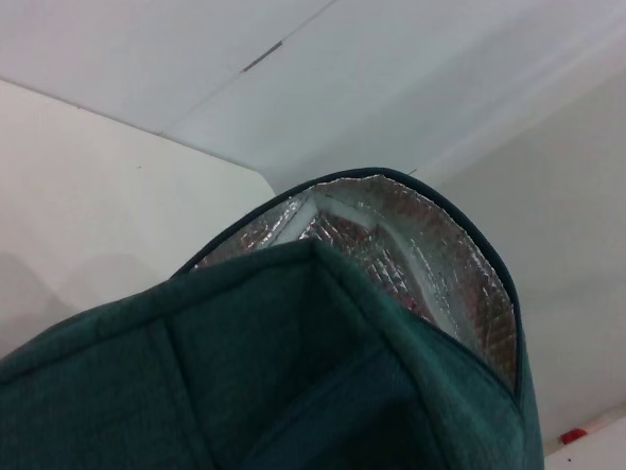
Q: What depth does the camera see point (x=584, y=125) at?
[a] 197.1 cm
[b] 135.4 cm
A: [b] 135.4 cm
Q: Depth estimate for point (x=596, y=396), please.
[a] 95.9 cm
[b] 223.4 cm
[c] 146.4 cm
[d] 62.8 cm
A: [c] 146.4 cm
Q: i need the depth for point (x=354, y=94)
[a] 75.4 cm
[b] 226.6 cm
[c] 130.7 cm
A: [a] 75.4 cm
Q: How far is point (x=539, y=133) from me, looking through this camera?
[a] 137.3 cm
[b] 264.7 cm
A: [a] 137.3 cm
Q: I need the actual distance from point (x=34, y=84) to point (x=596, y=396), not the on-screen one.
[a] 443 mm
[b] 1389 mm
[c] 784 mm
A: [b] 1389 mm
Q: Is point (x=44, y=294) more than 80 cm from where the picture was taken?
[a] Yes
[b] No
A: [b] No
